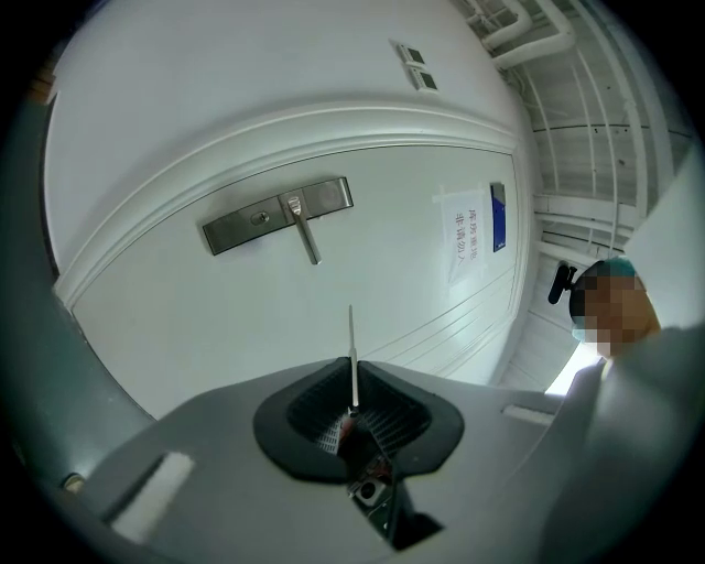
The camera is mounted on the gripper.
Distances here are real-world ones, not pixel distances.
> Please give distance of pixel (x=433, y=256) from pixel (x=212, y=312).
67.5cm
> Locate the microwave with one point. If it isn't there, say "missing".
missing
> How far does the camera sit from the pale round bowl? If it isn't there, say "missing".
missing
> Determine whether the white door at pixel (x=199, y=321) is located at a distance greater than 19cm from the camera. Reply YES or NO. If it isn't there, say "missing".
YES
> The blue sign — depth? If it isn't there, say "missing".
61.2cm
> Depth reading at pixel (x=284, y=295)?
40.0cm
> How far from the camera would you say the silver lock plate is? If it isn't there, say "missing".
33.5cm
> Where in the image do you see the paper notice, and how far from the camera (in cm)? If it isn't there, say "missing".
(x=465, y=248), 57.8cm
